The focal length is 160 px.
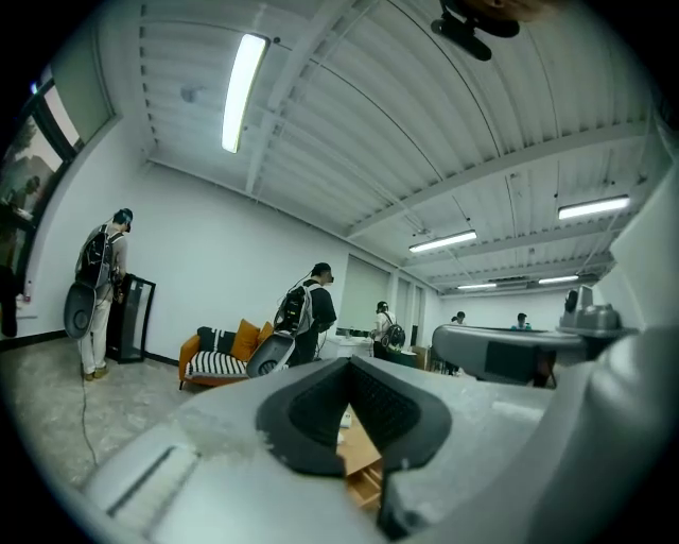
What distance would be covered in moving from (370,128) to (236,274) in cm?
239.0

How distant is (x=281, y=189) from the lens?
2.195m

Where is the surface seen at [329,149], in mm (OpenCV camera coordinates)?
(-149, -1356, 1454)

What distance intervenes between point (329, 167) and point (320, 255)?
149.8 cm

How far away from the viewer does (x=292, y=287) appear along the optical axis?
2.486m

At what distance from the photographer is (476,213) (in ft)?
5.954

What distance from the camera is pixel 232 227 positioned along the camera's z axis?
2.029 m

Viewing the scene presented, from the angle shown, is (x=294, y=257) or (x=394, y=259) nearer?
(x=294, y=257)

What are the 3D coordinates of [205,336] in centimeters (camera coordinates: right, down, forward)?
(-177.1, 78.0, 160.8)

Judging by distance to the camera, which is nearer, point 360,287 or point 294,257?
point 294,257

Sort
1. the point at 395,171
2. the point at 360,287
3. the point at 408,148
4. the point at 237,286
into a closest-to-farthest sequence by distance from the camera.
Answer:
the point at 408,148 → the point at 395,171 → the point at 237,286 → the point at 360,287

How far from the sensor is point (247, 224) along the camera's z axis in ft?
7.093

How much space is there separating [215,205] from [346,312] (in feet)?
9.620

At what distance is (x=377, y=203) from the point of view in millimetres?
2210

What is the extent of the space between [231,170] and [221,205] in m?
0.543

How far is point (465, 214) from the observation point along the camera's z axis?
6.294 feet

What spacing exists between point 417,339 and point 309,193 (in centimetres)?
465.8

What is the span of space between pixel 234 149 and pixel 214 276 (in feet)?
5.209

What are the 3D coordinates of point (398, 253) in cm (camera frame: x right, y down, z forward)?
(128.8, -51.8, 361.2)

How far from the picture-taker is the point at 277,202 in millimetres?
2313

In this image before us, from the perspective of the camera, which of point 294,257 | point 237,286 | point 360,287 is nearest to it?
point 237,286

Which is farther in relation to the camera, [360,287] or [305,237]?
[360,287]

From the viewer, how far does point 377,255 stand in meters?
3.456
